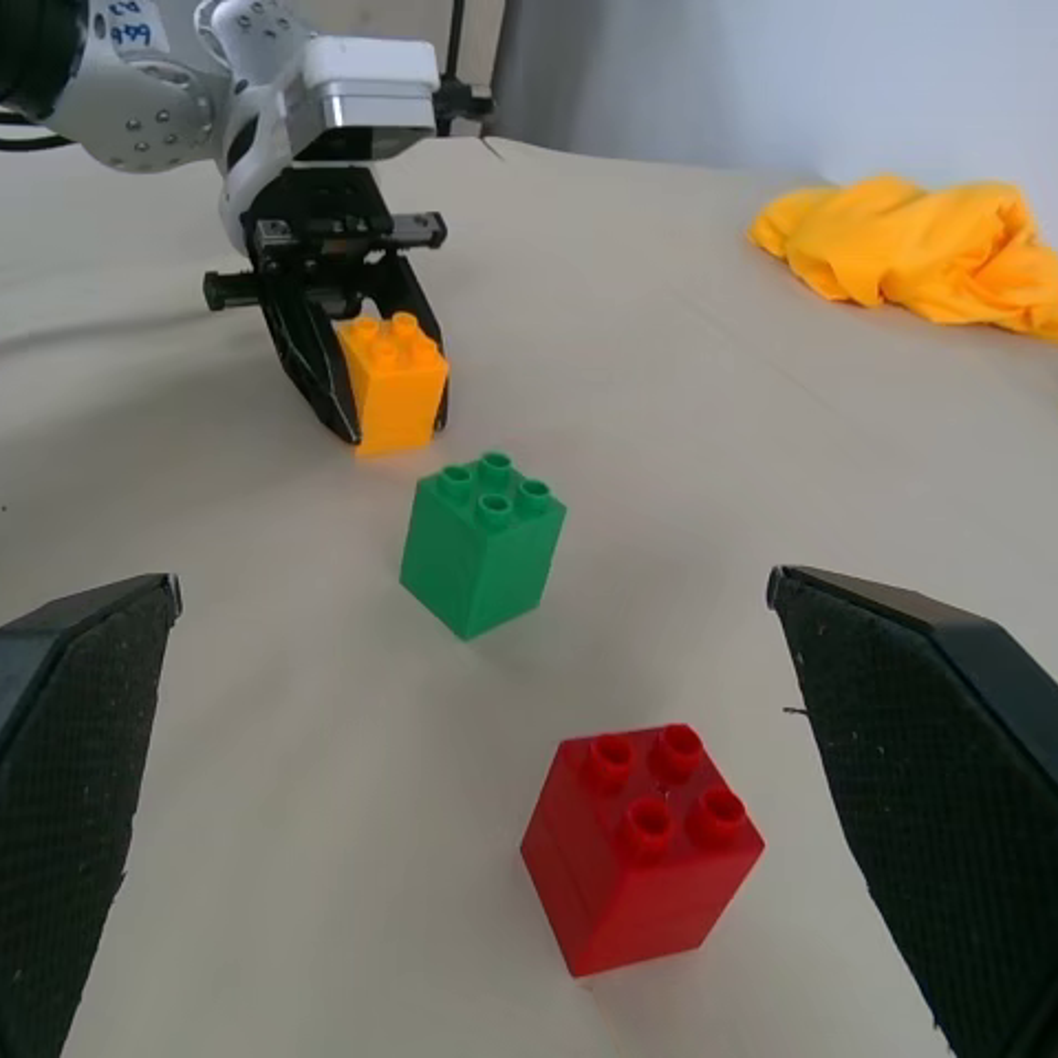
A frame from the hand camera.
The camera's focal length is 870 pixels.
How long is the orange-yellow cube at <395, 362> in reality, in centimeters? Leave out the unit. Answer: 4.6
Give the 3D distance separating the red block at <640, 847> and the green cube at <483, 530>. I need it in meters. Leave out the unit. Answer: 0.099
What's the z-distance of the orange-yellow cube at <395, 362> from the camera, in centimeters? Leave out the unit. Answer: 30.3
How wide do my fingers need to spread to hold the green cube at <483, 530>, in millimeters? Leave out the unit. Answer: 42
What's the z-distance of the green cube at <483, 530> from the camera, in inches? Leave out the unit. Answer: 9.1
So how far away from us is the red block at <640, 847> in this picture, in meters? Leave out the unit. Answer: 0.154
